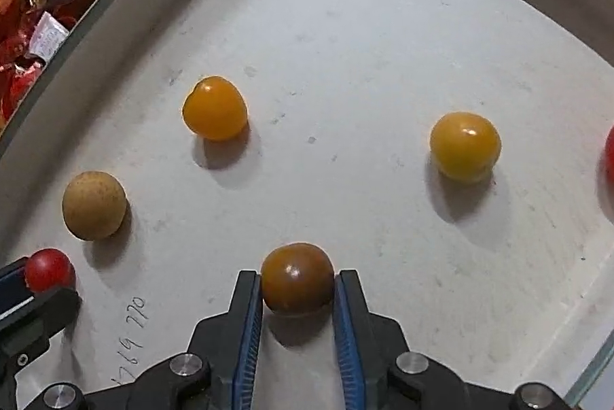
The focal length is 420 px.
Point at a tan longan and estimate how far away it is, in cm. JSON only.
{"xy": [94, 204], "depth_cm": 13.6}
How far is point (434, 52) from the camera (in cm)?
14.0
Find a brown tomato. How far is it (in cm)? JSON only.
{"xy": [296, 277], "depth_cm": 11.5}
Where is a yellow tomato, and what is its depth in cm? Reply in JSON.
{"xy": [464, 136], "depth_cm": 11.1}
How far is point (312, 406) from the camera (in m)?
0.12
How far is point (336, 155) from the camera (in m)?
0.14
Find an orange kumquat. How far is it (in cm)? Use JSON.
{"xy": [214, 109], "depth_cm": 13.5}
